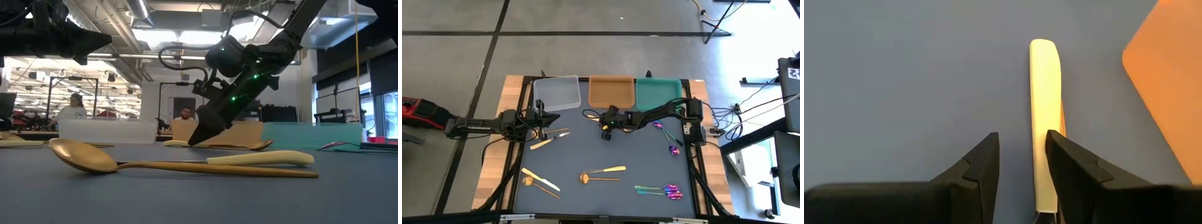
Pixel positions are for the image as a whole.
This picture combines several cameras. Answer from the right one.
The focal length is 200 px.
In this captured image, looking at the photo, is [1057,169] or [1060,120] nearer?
[1057,169]

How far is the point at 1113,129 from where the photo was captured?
12.1 cm

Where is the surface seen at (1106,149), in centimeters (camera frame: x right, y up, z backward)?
(5.9, -2.1, -11.5)

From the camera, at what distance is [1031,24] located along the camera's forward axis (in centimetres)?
14.4

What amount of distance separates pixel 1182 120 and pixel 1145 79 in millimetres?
31

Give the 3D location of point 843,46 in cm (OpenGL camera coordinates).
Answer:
(-9.4, 3.9, -12.0)

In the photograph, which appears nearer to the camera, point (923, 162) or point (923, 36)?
point (923, 162)

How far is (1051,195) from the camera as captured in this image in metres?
0.100

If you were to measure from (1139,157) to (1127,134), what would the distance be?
1.4cm

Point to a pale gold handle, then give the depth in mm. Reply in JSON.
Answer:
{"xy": [1046, 118], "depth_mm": 112}

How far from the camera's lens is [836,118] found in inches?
4.07

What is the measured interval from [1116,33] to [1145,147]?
0.086 metres

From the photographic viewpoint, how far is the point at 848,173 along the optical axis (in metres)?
0.095

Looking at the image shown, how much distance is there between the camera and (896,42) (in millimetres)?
125

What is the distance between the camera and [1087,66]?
13.6cm

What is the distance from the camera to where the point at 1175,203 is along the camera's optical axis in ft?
0.119

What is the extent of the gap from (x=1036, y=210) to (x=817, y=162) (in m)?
0.107

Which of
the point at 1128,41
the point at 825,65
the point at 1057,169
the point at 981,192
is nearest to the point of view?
the point at 981,192
